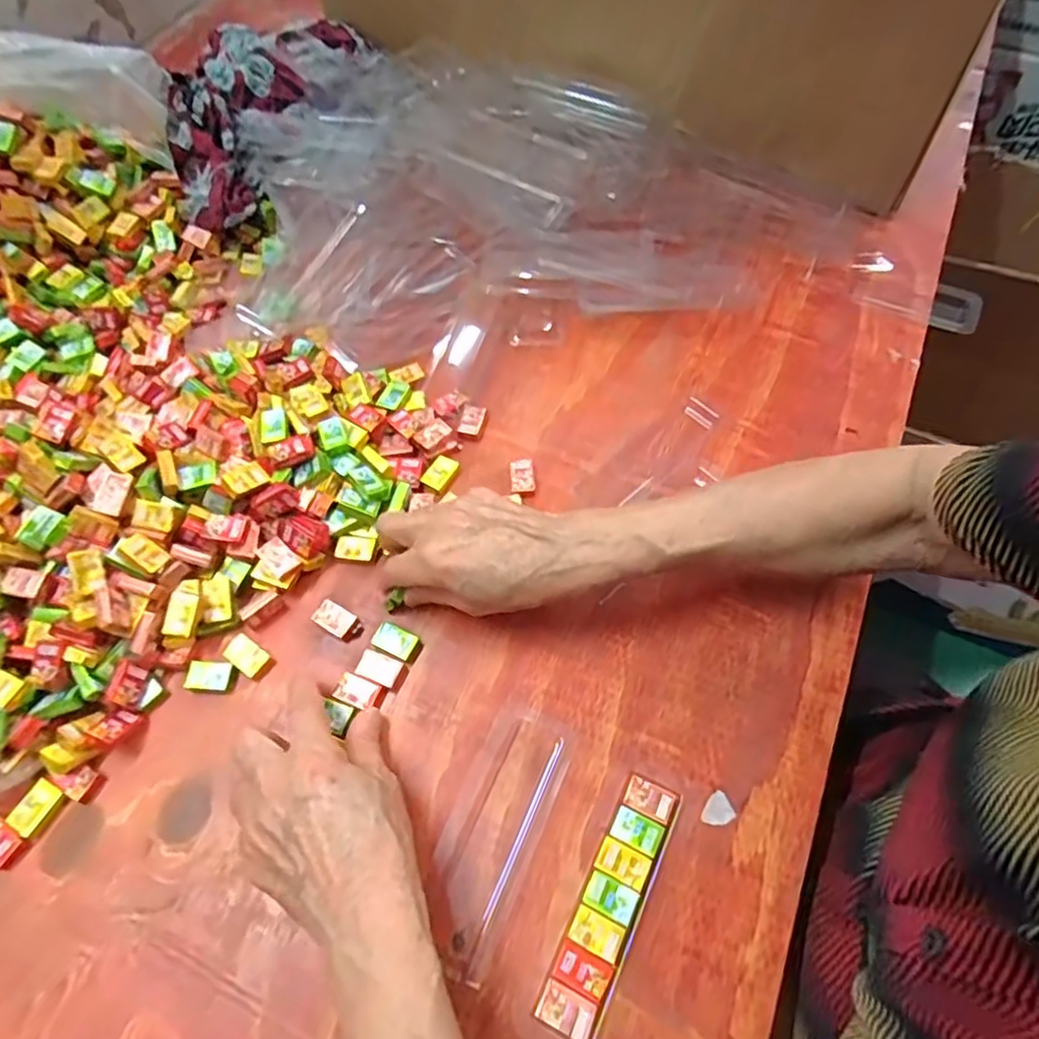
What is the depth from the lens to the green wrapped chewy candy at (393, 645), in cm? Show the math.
Opposite edges: (375, 631), (418, 653)
Actual size across the view: about 3.0 cm
Apparent size = sqrt((418 - 375)^2 + (653 - 631)^2) = 48 px
Focal length: about 650 px
Distance = focal length * actual size / apparent size = 650 * 3.0 / 48 = 40.6 cm
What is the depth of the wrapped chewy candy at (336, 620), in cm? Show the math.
Opposite edges: (317, 608), (356, 634)
Actual size across the view: about 3.0 cm
Apparent size = sqrt((356 - 317)^2 + (634 - 608)^2) = 47 px
Distance = focal length * actual size / apparent size = 650 * 3.0 / 47 = 41.5 cm
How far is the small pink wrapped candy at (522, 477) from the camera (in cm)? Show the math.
Opposite edges: (522, 458), (522, 495)
Actual size across the view: about 2.6 cm
Apparent size = 495 - 458 = 37 px
Distance = focal length * actual size / apparent size = 650 * 2.6 / 37 = 45.7 cm
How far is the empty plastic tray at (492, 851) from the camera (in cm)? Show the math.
Opposite edges: (549, 720), (448, 975)
Actual size across the view: about 14.6 cm
Apparent size = sqrt((549 - 448)^2 + (975 - 720)^2) = 274 px
Distance = focal length * actual size / apparent size = 650 * 14.6 / 274 = 34.6 cm
